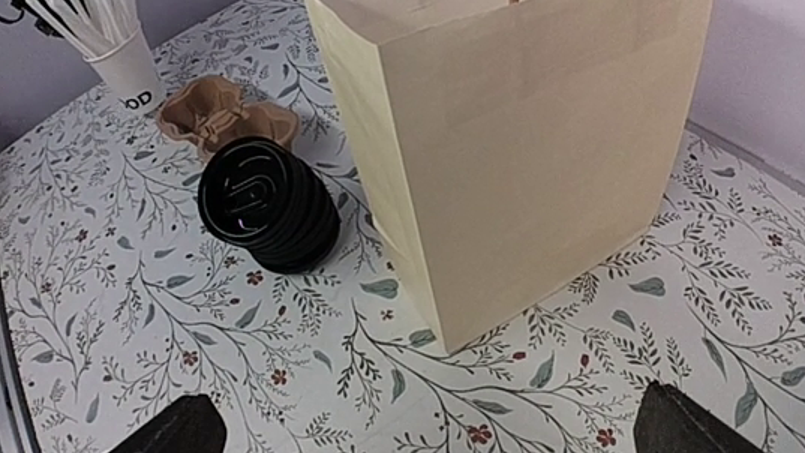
Query: Relative position in the image: is the floral table cover at (751,302) right or left of the cream paper bag at (511,62)?
[A] left
[B] right
Result: [B]
Query: Which way, up or down in the image, would the floral table cover at (751,302) have to slide to end up at the cream paper bag at (511,62)?
[A] down
[B] up
Result: [B]
Query: Is the floral table cover at (751,302) at a smaller or larger distance from the camera than the cream paper bag at (511,62)? Choose closer or farther.
[A] closer
[B] farther
Result: [B]
